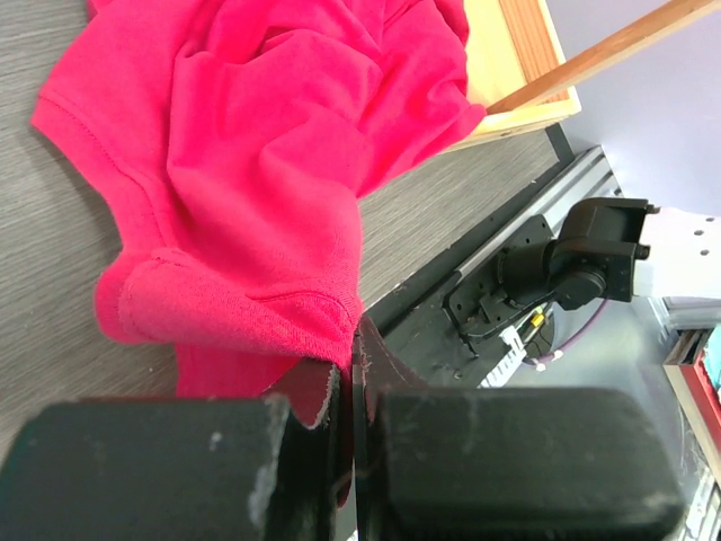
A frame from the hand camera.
What's the camera's distance to the point at x=603, y=43?
Options: 24.7cm | 58.1cm | 37.9cm
=> 37.9cm
In this image, which is closer: the point at x=382, y=151 or the point at x=192, y=310?
Options: the point at x=192, y=310 | the point at x=382, y=151
=> the point at x=192, y=310
depth of the point at x=603, y=327
Options: 13.5cm | 6.5cm | 58.6cm | 28.1cm
=> 58.6cm
Which is further into the scene, the point at x=204, y=228 or the point at x=394, y=91?
Options: the point at x=394, y=91 | the point at x=204, y=228
=> the point at x=394, y=91
How far away from the viewer does the point at x=140, y=30 sit?
Options: 29.3cm | 137.6cm | 298.2cm | 63.5cm
=> 29.3cm
